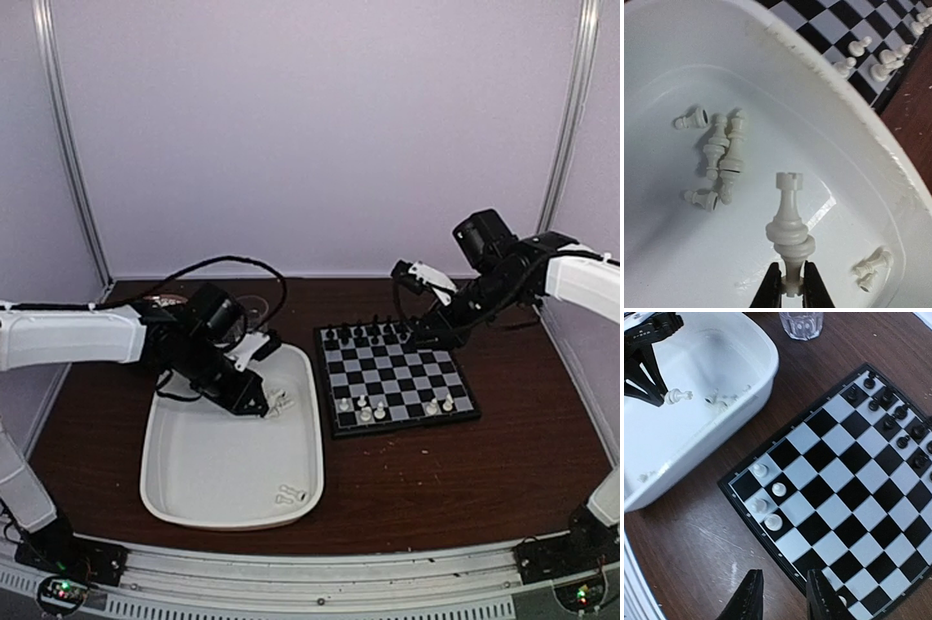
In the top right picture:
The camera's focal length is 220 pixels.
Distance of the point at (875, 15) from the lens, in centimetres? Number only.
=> 19.3
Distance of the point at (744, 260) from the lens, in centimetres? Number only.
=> 15.9
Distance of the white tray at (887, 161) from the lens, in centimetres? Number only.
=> 11.4
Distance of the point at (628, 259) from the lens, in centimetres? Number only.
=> 13.4
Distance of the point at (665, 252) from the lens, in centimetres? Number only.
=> 14.4
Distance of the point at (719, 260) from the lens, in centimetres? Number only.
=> 15.4
